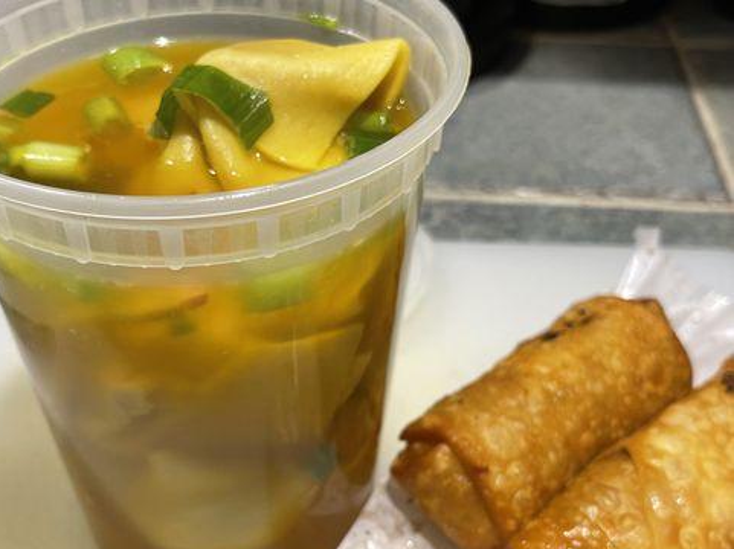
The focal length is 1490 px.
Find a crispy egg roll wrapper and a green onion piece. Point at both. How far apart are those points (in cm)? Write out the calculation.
Crispy egg roll wrapper: pixel (539, 420), depth ≈ 43.6 cm
Green onion piece: pixel (218, 96), depth ≈ 37.4 cm
Offset across the image ≈ 12.4 cm
Depth offset = 43.6 - 37.4 = 6.2 cm
Distance = sqrt(offset across the image^2 + depth offset^2) = sqrt(12.4^2 + 6.2^2) = 13.9 cm
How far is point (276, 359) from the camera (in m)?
0.378
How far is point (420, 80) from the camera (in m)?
0.403
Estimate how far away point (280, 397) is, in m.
0.388
